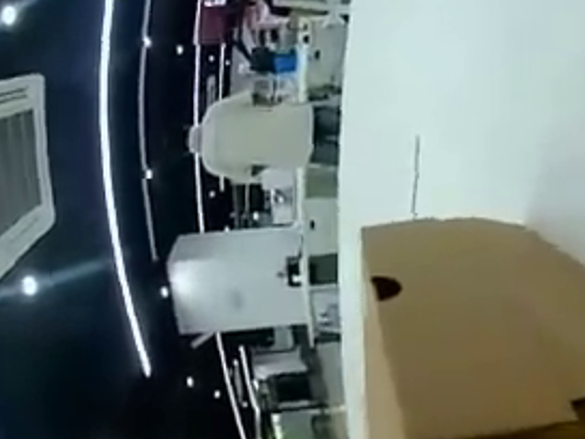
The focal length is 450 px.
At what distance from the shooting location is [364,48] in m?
0.740

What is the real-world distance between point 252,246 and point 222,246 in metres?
0.425

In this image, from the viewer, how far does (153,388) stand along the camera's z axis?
464.8cm

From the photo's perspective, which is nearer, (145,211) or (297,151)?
(297,151)

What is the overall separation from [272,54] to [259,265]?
2757 millimetres

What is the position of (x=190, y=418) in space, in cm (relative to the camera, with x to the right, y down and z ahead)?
(-144.4, 236.1, 527.4)

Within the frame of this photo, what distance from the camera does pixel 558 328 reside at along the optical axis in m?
0.114

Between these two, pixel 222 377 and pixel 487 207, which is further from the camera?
pixel 222 377

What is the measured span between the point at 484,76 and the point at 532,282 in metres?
0.182

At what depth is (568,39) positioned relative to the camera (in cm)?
17.9

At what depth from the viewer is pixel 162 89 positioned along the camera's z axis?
5.731 m

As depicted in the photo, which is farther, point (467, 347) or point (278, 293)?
point (278, 293)

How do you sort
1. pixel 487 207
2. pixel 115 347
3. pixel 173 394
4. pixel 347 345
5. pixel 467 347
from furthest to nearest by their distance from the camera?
1. pixel 173 394
2. pixel 115 347
3. pixel 347 345
4. pixel 487 207
5. pixel 467 347

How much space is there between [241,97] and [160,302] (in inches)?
138.18

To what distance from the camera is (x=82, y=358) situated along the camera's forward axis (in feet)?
11.569

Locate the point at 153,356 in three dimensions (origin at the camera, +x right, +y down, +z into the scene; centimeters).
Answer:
(-169.0, 144.6, 493.0)

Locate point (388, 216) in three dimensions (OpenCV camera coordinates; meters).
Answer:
(0.122, -0.004, 0.569)

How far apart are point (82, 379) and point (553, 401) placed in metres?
4.092

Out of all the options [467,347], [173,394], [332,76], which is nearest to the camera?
[467,347]

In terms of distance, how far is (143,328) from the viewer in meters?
4.783

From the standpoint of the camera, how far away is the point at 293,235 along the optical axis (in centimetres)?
619.5

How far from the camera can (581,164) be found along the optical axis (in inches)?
6.83

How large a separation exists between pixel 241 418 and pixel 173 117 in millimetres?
4387
